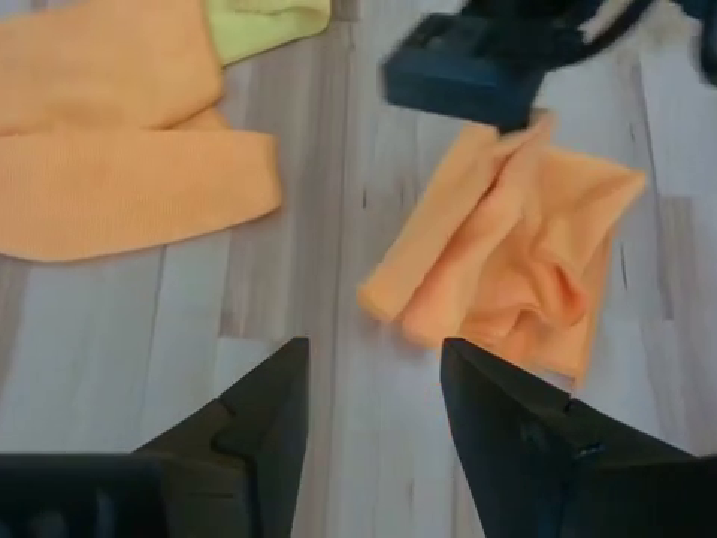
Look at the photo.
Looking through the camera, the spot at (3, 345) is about 31.1 cm away.
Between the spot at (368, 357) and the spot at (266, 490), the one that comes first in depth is the spot at (266, 490).
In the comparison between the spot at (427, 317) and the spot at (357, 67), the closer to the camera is the spot at (427, 317).
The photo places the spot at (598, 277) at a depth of 33.2 cm.
